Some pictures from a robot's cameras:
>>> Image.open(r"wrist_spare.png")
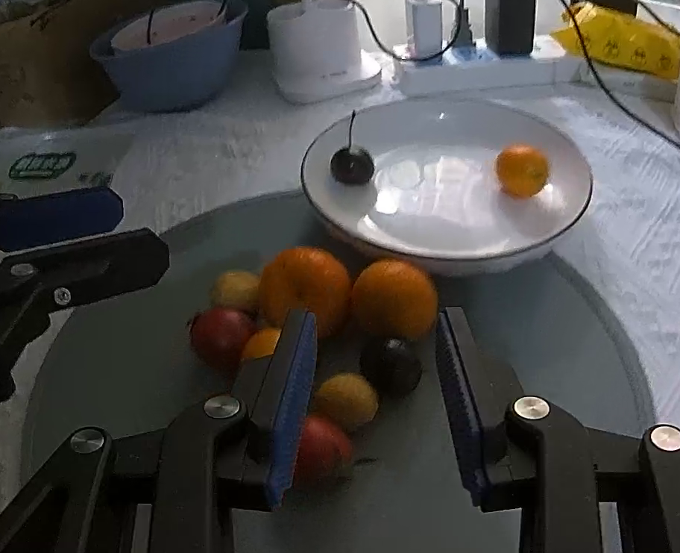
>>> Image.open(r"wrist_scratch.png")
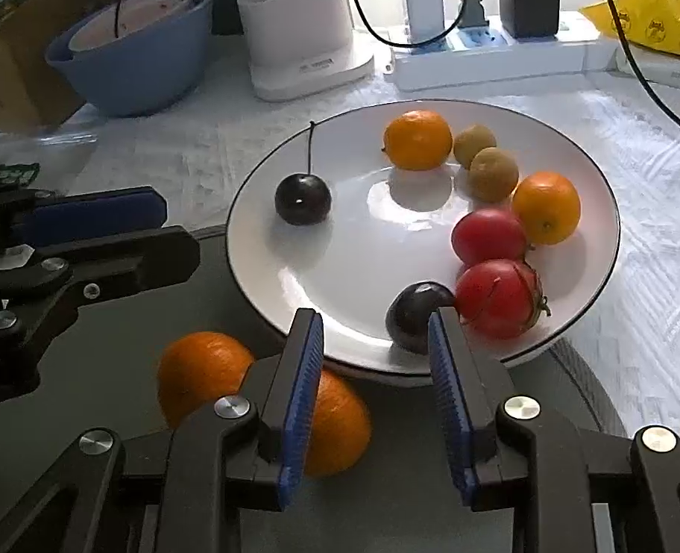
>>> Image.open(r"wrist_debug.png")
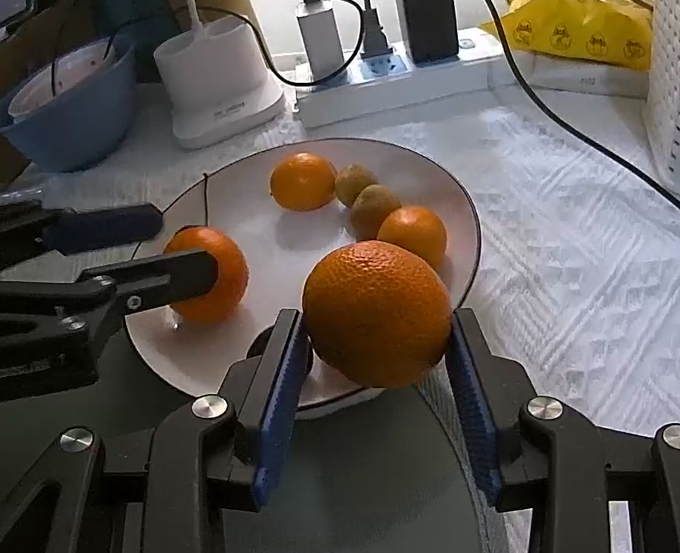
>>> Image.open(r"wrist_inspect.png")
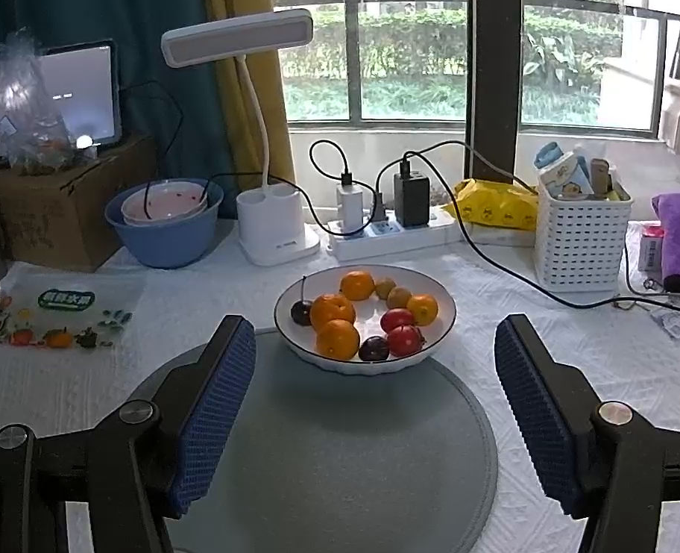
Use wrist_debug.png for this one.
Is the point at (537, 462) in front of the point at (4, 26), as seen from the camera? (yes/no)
yes

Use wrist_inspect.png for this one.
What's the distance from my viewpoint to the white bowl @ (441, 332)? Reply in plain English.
The white bowl @ (441, 332) lies at roughly 0.422 metres from the camera.

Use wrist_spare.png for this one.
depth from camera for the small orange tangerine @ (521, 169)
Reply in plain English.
From the lens, the small orange tangerine @ (521, 169) is about 0.253 metres away.

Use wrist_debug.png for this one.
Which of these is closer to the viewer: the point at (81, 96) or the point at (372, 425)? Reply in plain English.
The nearer to the camera, of the point at (81, 96) and the point at (372, 425), is the point at (372, 425).

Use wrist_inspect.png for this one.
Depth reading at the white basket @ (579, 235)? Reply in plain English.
From the lens, the white basket @ (579, 235) is about 0.447 metres away.

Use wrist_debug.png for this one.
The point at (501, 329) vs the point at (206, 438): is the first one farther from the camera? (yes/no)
yes

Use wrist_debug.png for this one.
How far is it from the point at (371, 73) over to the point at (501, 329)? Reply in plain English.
A straight line from the point at (371, 73) to the point at (501, 329) would be 0.221 metres long.

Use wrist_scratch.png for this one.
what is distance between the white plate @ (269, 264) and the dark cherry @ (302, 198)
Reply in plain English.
distance from the white plate @ (269, 264) to the dark cherry @ (302, 198) is roughly 0.036 metres

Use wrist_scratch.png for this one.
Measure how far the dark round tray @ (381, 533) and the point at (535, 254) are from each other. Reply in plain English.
From the dark round tray @ (381, 533) to the point at (535, 254) it is 0.134 metres.

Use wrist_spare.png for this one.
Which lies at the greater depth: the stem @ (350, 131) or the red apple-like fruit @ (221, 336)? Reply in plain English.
Of the stem @ (350, 131) and the red apple-like fruit @ (221, 336), the one farther from the camera is the stem.

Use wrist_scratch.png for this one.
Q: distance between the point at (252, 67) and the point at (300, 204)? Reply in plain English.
The actual distance between the point at (252, 67) and the point at (300, 204) is close to 0.208 metres.

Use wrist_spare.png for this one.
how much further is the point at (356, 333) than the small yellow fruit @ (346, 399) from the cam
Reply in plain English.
The range offset of the point at (356, 333) beyond the small yellow fruit @ (346, 399) is 0.044 metres.

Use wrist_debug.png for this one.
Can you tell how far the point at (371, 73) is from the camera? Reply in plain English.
Seen from the camera, the point at (371, 73) lies at a depth of 0.319 metres.

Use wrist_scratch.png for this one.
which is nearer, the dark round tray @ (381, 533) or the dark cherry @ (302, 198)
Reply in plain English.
Of the dark round tray @ (381, 533) and the dark cherry @ (302, 198), nearest the camera position is the dark round tray.

